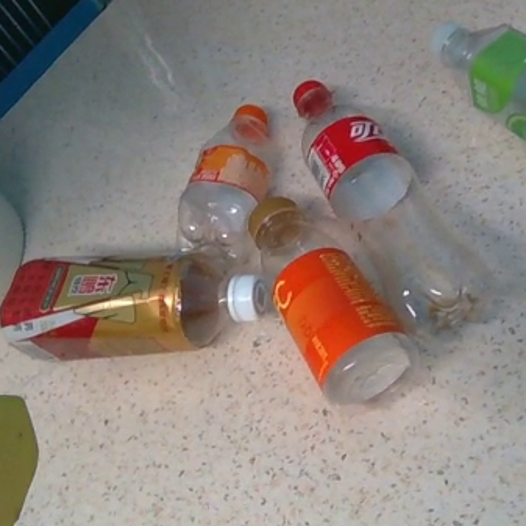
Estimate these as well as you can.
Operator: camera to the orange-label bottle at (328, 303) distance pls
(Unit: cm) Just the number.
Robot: 34.7
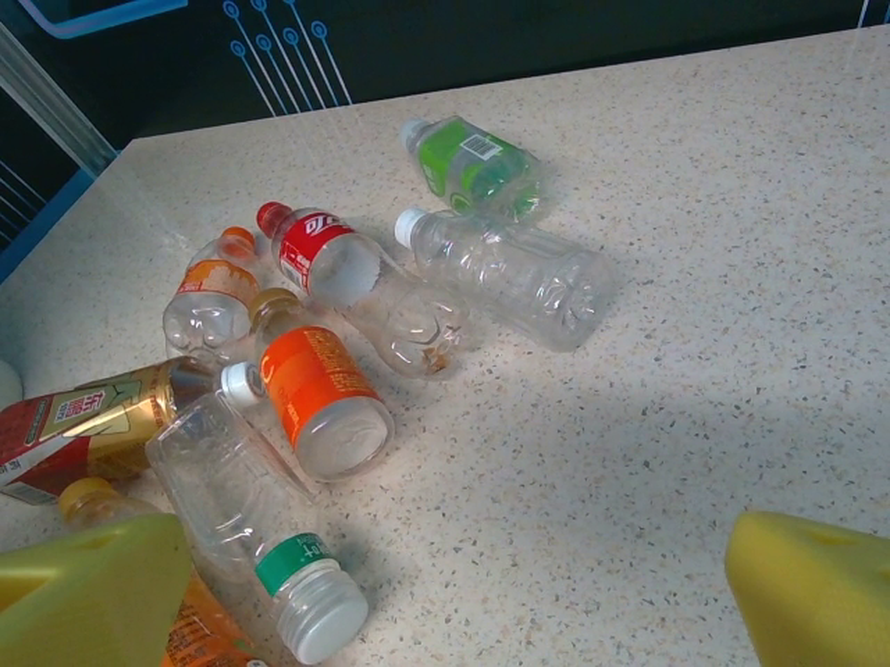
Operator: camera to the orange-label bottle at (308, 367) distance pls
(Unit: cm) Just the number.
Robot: 31.9
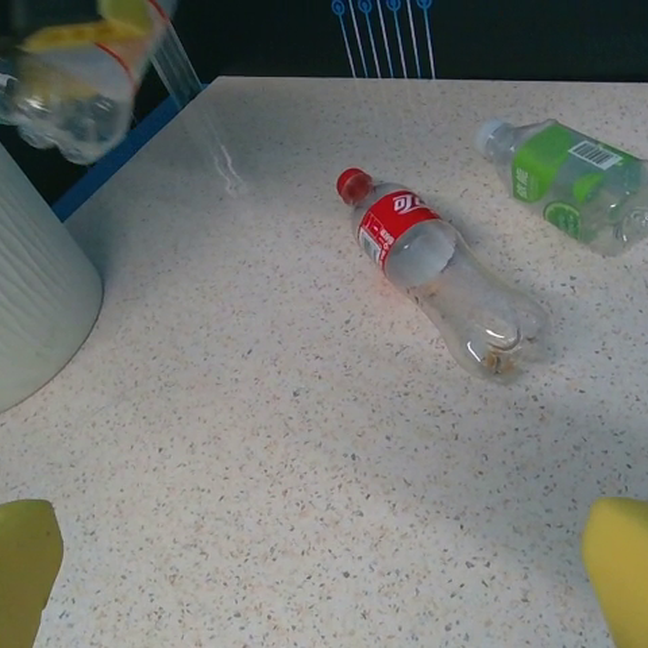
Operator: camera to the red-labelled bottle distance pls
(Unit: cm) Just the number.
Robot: 33.5
